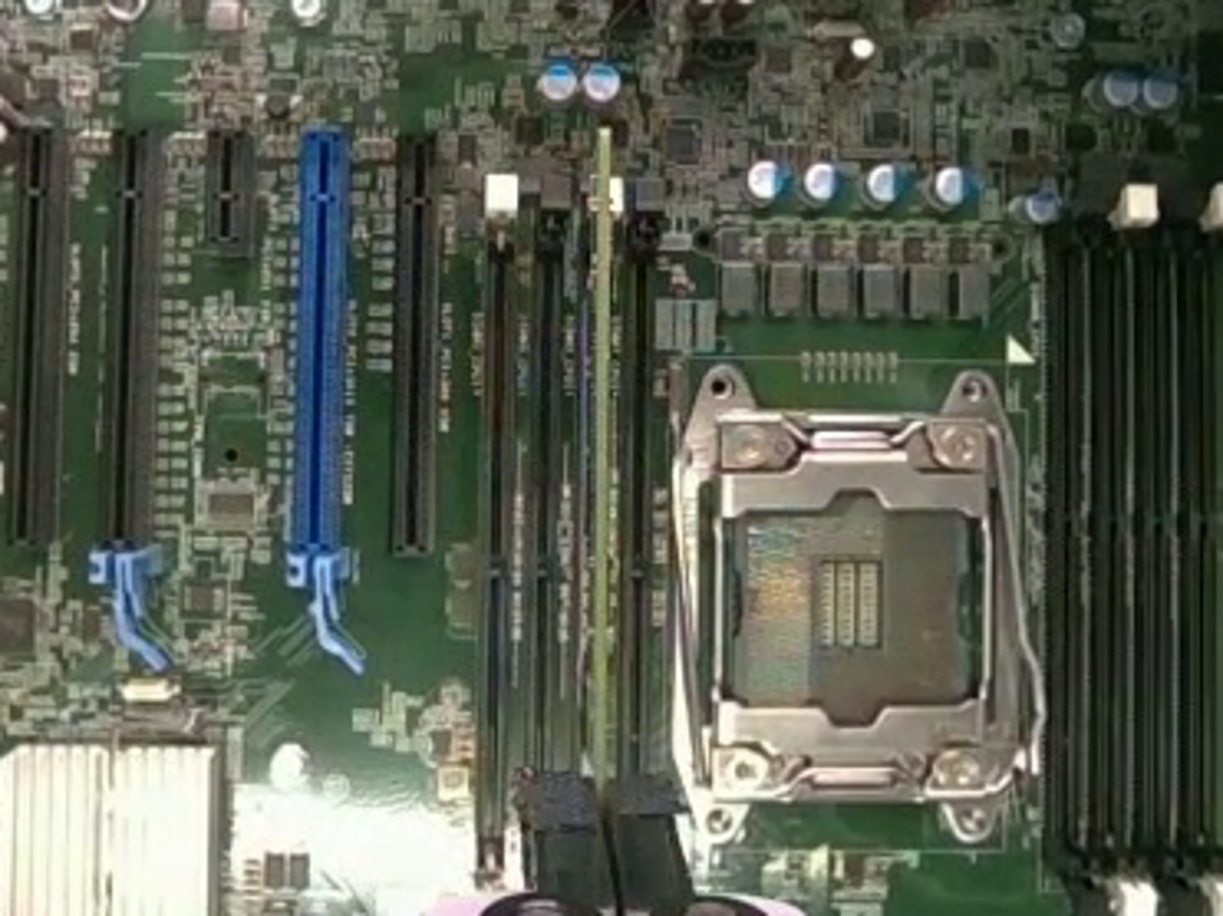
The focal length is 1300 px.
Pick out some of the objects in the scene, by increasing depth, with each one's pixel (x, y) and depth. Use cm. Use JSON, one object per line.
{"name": "blue expansion slot", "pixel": [318, 561], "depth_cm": 27.6}
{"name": "black memory slot", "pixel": [41, 209], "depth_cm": 28.1}
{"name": "black memory slot", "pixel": [538, 687], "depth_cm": 28.5}
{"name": "black memory slot", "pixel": [133, 311], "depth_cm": 28.5}
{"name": "black expansion slot", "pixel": [232, 156], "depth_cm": 28.6}
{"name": "black memory slot", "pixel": [637, 657], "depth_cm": 28.6}
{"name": "black memory slot", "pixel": [1109, 716], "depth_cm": 28.7}
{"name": "black memory slot", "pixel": [417, 344], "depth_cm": 28.8}
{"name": "black memory slot", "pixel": [1165, 736], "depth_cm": 28.8}
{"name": "black memory slot", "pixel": [499, 308], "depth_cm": 28.9}
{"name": "black memory slot", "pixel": [1194, 321], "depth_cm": 29.2}
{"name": "black memory slot", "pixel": [1066, 285], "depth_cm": 29.2}

